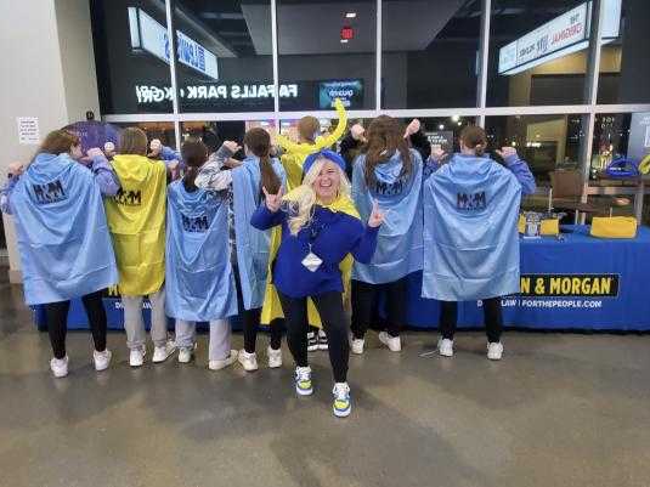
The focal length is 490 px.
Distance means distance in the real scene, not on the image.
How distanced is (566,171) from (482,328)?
2218 millimetres

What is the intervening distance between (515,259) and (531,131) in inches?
119

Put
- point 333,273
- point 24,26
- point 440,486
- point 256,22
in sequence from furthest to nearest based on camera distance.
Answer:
point 256,22 → point 24,26 → point 333,273 → point 440,486

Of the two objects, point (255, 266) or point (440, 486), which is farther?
point (255, 266)

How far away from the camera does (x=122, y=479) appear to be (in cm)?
199

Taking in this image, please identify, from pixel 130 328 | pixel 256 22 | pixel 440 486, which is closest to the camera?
pixel 440 486

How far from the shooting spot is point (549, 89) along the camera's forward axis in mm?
5356

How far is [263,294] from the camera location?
279 centimetres

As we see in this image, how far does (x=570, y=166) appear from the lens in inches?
217

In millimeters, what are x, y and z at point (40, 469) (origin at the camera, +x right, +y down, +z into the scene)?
(-1215, 965, 2053)

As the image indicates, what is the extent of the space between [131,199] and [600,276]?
120 inches

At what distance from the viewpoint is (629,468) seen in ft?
6.77

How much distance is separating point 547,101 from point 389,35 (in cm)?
184

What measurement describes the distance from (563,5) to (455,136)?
1.78 m

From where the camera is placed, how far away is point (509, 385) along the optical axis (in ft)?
9.02

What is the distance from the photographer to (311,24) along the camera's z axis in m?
5.63

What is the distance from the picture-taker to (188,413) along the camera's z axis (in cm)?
248

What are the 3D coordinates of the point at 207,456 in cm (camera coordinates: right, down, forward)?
(-52, 93, 214)

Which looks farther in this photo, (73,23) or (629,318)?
(73,23)

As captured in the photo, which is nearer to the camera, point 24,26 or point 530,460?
point 530,460

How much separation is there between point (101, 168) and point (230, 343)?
128 cm

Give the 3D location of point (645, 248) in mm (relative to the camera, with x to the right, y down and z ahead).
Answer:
(2110, 32, 3300)

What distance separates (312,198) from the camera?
2251 millimetres
